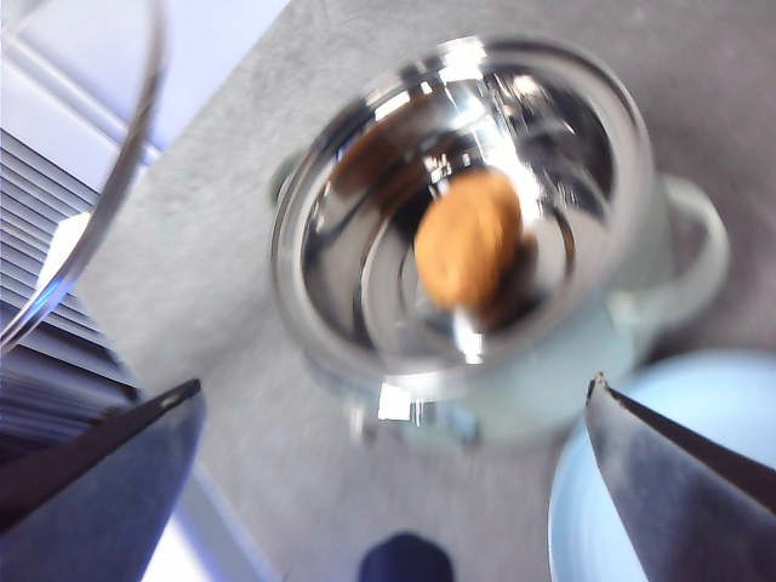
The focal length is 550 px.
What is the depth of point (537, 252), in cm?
39.9
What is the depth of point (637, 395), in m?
0.33
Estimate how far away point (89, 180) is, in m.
1.31
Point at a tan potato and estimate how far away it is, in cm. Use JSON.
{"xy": [468, 235], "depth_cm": 34.4}
